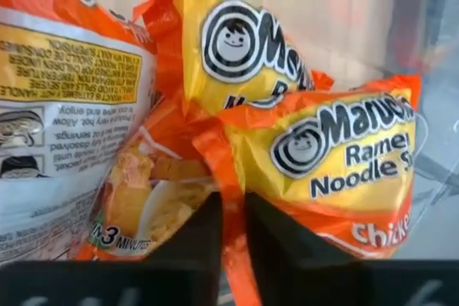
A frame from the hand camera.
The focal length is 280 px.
The TCP reaches the packet at pixel (316, 152) after a tool-frame translation of 3.0 centimeters to the right, 2.0 centimeters up and 0.2 centimeters forward.
